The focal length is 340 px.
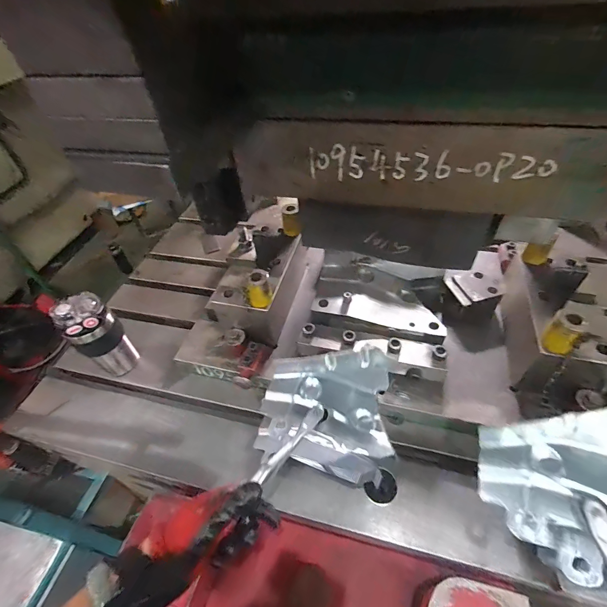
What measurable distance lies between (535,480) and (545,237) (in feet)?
0.939

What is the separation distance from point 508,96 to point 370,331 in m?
0.408

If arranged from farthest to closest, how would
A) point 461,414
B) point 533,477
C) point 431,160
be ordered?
point 461,414
point 533,477
point 431,160

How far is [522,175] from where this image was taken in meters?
0.302

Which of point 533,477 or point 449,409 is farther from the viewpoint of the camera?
point 449,409

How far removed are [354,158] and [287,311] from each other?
1.339 feet

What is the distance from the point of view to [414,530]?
48.8 centimetres

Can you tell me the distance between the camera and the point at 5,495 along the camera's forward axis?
636 mm

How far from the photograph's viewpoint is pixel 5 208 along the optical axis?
160.1 cm

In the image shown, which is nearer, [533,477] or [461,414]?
[533,477]

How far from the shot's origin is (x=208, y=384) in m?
0.672

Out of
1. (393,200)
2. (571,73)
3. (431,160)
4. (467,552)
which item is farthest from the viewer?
(467,552)

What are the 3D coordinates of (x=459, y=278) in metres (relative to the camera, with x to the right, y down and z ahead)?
(0.318, -0.051, 0.683)

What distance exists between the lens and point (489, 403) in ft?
1.826

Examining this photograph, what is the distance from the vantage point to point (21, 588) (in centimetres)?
73.9

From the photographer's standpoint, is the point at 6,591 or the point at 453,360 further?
the point at 6,591

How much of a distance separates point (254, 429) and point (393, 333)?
0.996ft

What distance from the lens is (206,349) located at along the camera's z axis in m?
0.659

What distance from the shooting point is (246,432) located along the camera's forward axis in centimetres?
60.3

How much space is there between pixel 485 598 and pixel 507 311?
447mm

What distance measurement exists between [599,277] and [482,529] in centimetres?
56.6

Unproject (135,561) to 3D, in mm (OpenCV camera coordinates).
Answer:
(-171, 262, 341)

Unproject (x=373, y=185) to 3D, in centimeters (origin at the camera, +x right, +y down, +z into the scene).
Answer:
(7.3, -12.1, 34.7)
